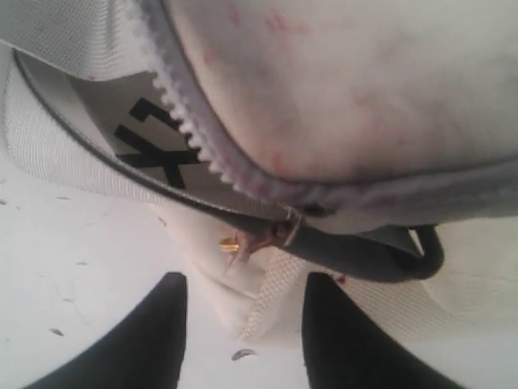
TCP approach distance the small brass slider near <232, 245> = 5 cm
